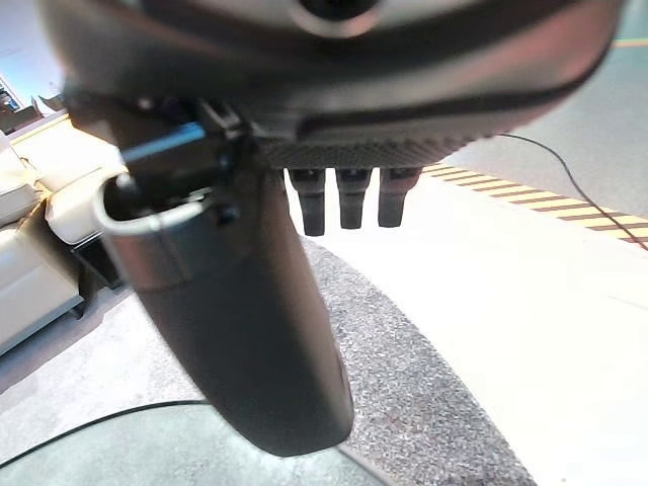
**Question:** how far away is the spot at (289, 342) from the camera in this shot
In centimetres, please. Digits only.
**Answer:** 6.3

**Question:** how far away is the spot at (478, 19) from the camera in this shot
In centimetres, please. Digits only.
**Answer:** 4.3

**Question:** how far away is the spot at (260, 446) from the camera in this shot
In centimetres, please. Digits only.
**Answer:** 7.0

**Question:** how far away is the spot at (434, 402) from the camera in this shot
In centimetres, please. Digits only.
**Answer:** 47.5

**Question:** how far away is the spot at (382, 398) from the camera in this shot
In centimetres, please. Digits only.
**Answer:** 50.1

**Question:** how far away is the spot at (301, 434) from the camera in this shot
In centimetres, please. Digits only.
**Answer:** 7.1

